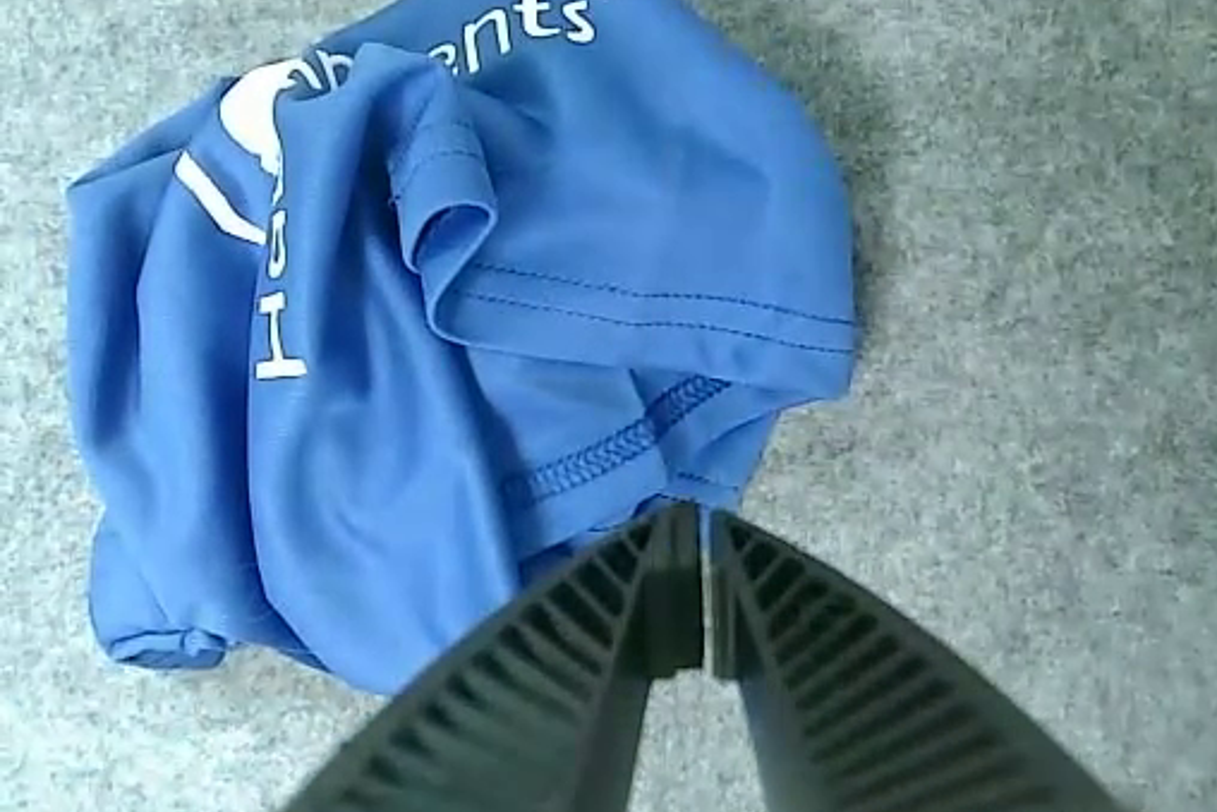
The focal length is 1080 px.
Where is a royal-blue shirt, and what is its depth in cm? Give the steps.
Position in the image: (453, 279)
Edge pixels: (100, 499), (806, 118)
Size in pixels = sqrt((806 - 100)^2 + (499 - 118)^2) = 802 px
Actual size ≈ 17.9 cm
Distance from the camera = focal length * actual size / size in pixels = 1080 * 17.9 / 802 = 24.1 cm
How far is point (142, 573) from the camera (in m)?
0.25
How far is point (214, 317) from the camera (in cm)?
24.1
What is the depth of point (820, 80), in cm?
26.5
